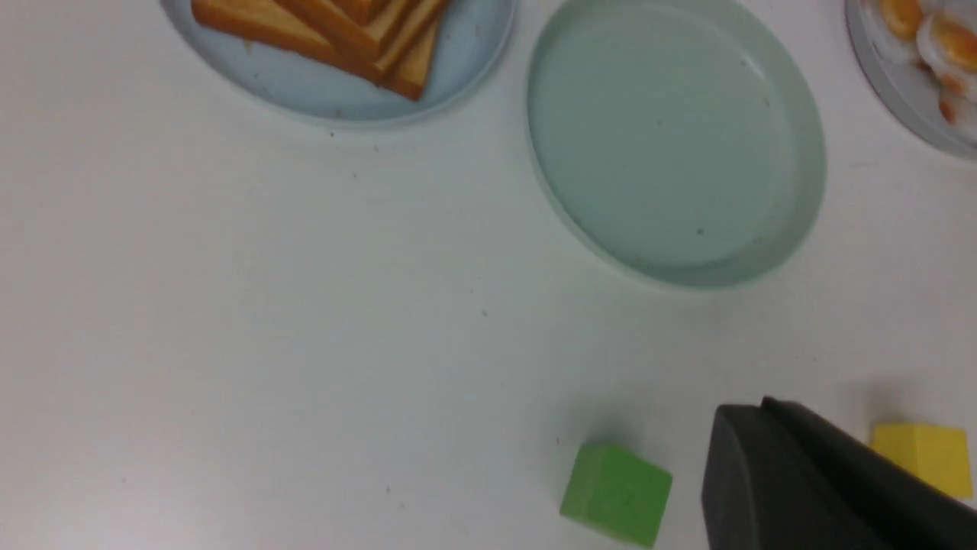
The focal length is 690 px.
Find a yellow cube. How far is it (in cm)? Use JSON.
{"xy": [927, 455], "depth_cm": 35.5}
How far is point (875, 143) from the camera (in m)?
0.45
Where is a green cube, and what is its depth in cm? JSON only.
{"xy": [616, 495], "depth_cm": 30.6}
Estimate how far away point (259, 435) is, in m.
0.31
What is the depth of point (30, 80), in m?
0.32
